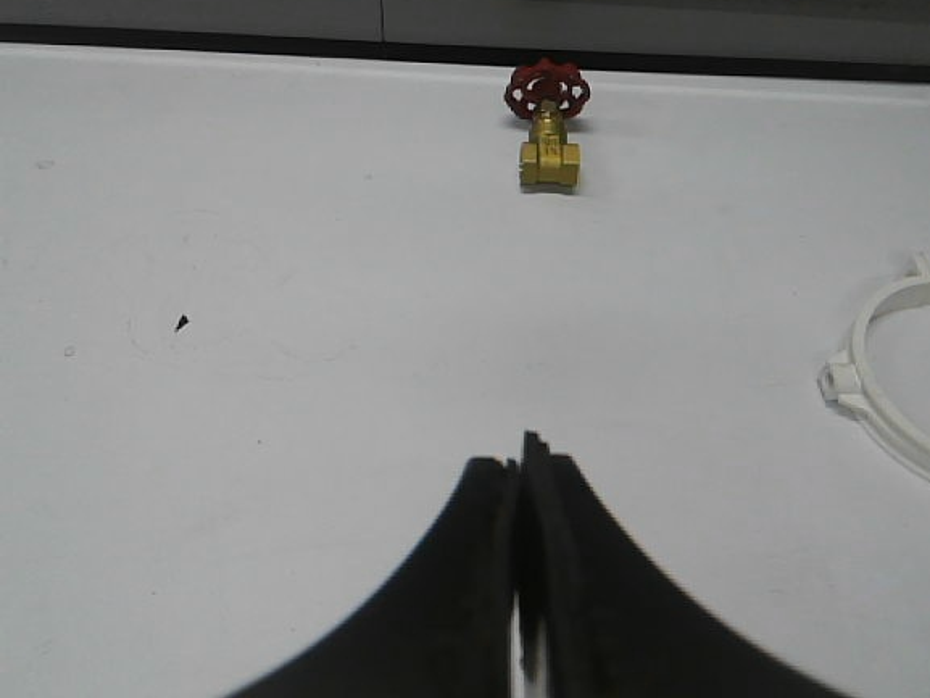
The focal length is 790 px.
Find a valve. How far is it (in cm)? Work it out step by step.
Pixel: (545, 92)
Endpoints: (543, 183), (548, 59)
Apparent size = √((548 − 543)² + (183 − 59)²) = 124 px
Actual size ≈ 7.3 cm
Depth = focal length × actual size ÷ apparent size = 790 × 7.3 ÷ 124 = 46.5 cm
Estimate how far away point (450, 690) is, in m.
0.061
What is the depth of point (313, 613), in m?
0.316
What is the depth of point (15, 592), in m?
0.313
